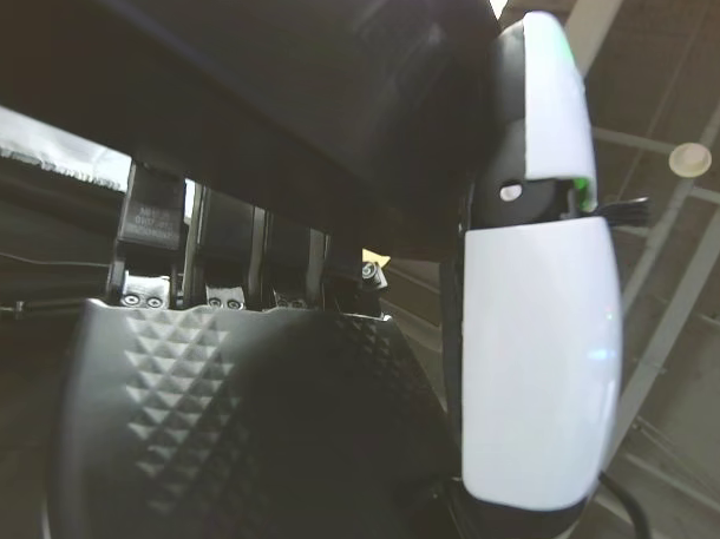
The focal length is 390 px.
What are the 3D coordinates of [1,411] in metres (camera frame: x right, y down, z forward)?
(-0.381, 0.150, 0.399)

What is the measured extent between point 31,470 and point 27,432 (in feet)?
0.140

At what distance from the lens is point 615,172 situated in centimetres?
219.8

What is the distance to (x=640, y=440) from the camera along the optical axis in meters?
2.097

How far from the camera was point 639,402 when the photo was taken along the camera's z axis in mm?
2083

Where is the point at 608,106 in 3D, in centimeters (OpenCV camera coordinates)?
(143.0, -93.9, 225.8)

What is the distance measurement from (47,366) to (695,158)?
2605mm

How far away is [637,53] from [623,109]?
0.318 m

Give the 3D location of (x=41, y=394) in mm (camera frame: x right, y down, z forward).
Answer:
(-370, 145, 442)

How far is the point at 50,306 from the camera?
493 millimetres

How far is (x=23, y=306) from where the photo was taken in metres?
0.465

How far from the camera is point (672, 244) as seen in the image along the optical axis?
2053 millimetres

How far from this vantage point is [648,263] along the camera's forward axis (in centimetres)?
204.5

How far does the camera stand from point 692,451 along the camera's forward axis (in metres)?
1.977

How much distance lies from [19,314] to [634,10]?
3.063 m

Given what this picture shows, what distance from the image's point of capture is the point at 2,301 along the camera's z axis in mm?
448

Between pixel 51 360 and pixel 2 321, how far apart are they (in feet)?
0.224
